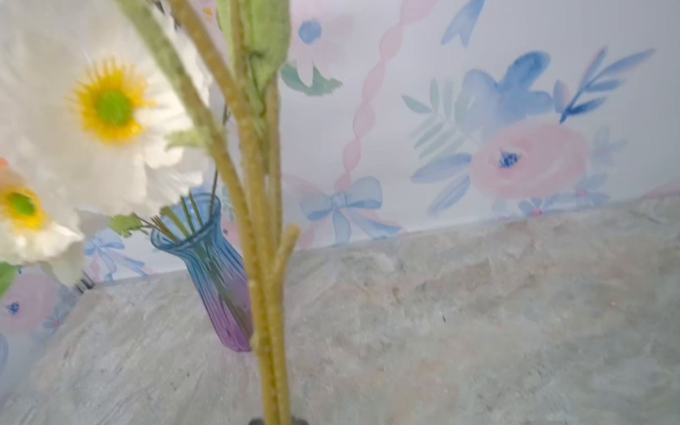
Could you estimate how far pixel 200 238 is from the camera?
41.8 centimetres

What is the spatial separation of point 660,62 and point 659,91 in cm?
3.4

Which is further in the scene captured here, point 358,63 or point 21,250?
point 358,63

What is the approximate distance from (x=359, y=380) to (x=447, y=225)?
0.949ft

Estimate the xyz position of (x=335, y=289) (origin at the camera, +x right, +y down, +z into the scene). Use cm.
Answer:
(-1.3, 11.8, 59.0)

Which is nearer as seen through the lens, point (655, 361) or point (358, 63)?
point (655, 361)

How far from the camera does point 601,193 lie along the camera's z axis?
0.598 m

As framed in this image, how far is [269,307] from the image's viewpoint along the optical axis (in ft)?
0.220

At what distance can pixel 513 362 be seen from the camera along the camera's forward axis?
0.440 metres

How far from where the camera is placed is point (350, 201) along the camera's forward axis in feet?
2.104

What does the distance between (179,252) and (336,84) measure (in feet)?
1.011

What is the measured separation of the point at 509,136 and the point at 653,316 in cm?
25.2

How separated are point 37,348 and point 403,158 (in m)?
0.857

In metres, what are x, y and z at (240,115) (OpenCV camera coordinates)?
(-0.019, -0.017, 0.065)

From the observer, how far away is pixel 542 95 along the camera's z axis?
52.7 cm

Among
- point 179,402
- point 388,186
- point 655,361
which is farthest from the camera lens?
point 388,186

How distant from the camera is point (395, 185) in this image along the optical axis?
61.7 centimetres

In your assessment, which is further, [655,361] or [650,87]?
[650,87]

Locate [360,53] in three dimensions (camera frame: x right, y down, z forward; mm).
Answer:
(22, -198, 508)

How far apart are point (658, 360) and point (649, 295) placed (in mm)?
79

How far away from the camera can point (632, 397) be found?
0.391 metres

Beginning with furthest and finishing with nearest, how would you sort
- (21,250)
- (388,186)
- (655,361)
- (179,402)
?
(388,186) → (179,402) → (655,361) → (21,250)

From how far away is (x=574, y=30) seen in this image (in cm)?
48.5
